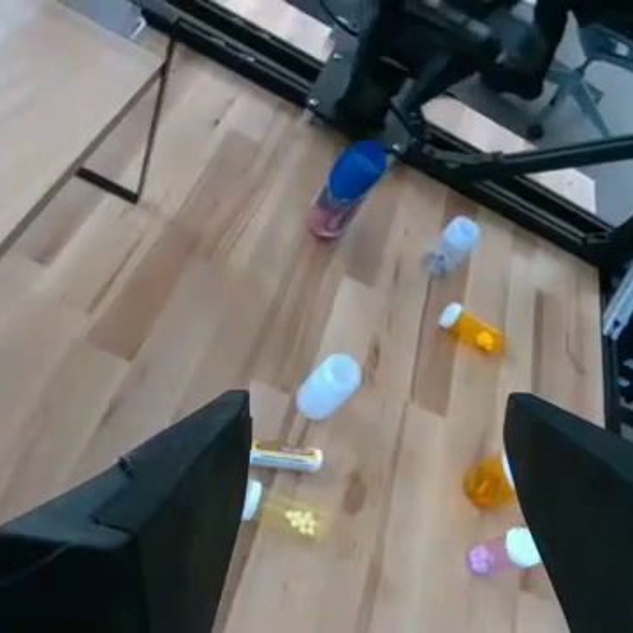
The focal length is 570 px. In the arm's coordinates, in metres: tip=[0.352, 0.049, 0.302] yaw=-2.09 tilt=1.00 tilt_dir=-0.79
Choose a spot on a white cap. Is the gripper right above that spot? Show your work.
White cap: pixel (331, 384)
Spot straight below the gripper: (162, 616)
Offset right in the image ≈ 0.090 m
Offset up in the image ≈ 0.154 m
Image right, in the arm's axes = (cos(yaw), sin(yaw)) = (cos(-2.09), sin(-2.09)) = (-0.496, -0.868)
Image up, in the arm's axes = (-sin(yaw), cos(yaw)) = (0.868, -0.496)
Move = offset right · image right + offset up · image up = 0.090 · (-0.496, -0.868) + 0.154 · (0.868, -0.496) = (0.089, -0.155) m
Target = tip + move = (0.352, 0.049) + (0.089, -0.155) = (0.441, -0.106) m
Length of the move = √(0.089² + (-0.155)²) = 0.179 m
Lined up (within 0.02 m)? 0.179 ≥ 0.02, so no
